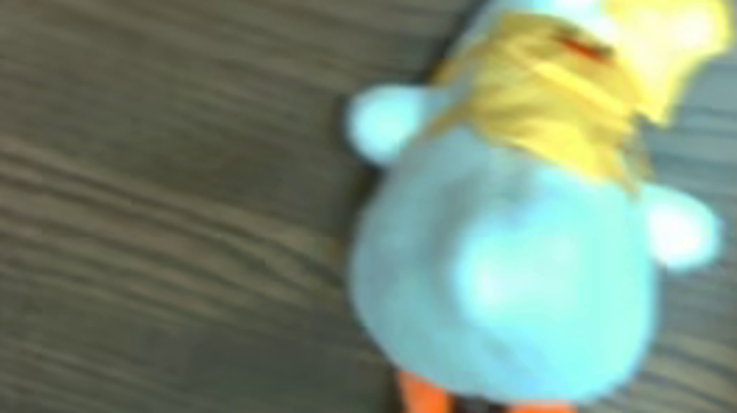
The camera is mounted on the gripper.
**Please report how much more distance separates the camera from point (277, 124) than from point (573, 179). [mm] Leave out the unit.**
70

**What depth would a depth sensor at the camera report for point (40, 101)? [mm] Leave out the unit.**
278

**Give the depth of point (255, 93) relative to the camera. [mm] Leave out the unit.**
273

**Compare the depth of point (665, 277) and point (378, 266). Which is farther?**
point (665, 277)

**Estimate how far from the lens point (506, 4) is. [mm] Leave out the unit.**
236

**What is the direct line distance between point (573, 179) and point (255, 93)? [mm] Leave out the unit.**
107

